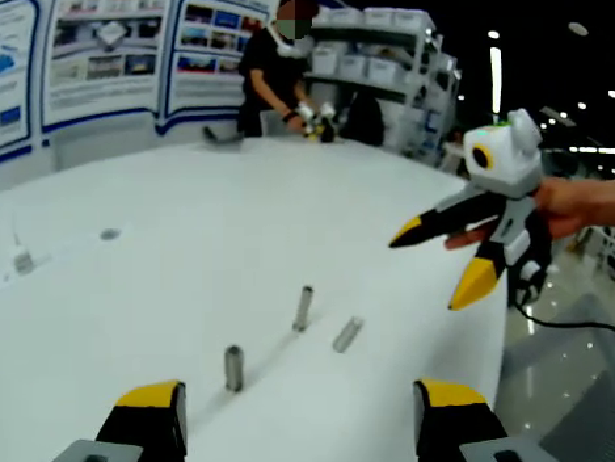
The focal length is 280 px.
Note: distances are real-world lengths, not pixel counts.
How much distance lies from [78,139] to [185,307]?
2.802ft

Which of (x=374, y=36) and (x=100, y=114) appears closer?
(x=100, y=114)

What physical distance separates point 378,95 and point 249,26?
138.6 cm

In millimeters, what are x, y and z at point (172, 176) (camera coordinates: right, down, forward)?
(-360, -153, 679)

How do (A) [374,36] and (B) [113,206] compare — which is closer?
(B) [113,206]

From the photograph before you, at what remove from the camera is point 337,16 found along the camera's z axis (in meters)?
2.108

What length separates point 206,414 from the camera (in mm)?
187

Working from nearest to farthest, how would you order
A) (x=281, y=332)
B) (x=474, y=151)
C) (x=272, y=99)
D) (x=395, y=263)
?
(x=474, y=151), (x=281, y=332), (x=395, y=263), (x=272, y=99)

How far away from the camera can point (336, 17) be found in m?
2.122

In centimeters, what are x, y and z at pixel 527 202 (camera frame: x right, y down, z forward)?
(20.4, -3.1, 19.8)

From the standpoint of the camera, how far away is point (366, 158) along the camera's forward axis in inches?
51.78

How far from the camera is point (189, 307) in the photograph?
0.967 feet

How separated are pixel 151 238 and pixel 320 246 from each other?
286mm

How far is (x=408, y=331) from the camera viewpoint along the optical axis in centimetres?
32.1

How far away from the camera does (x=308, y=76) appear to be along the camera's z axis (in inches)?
97.85

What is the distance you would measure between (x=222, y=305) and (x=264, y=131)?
1274 millimetres

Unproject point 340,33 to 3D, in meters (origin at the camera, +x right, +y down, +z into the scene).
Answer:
(0.344, -1.968, 2.250)

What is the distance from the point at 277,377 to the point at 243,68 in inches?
55.70

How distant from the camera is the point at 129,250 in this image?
365mm

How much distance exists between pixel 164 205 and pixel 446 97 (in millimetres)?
3355

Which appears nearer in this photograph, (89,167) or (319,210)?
(319,210)

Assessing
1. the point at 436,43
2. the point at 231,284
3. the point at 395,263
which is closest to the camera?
the point at 231,284

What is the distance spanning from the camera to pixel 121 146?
2.723ft
